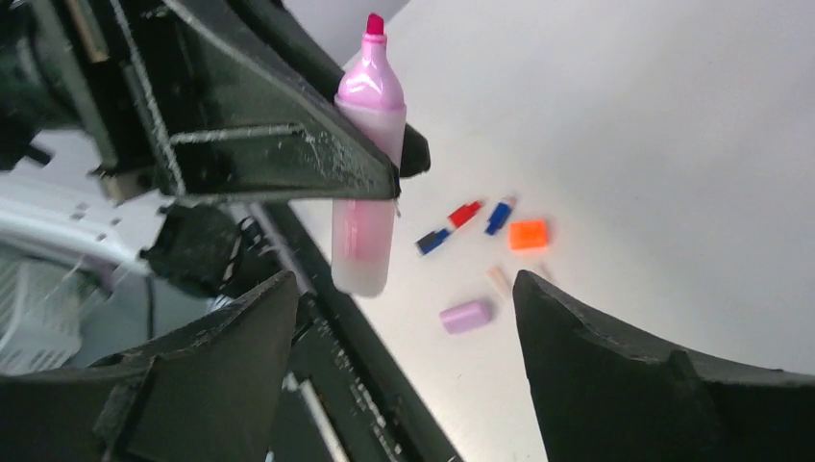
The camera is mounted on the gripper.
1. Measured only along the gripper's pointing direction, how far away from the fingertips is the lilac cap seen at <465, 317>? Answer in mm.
Around 91 mm forward.
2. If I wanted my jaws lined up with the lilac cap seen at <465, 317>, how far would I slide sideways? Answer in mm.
That's 50 mm right.
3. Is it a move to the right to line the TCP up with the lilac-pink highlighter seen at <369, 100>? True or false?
false
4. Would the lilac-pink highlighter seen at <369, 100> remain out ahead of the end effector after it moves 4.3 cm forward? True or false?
false
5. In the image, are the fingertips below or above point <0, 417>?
In the image, the fingertips are above point <0, 417>.
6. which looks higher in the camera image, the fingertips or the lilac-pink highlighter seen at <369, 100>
The lilac-pink highlighter seen at <369, 100> is higher in the camera image.
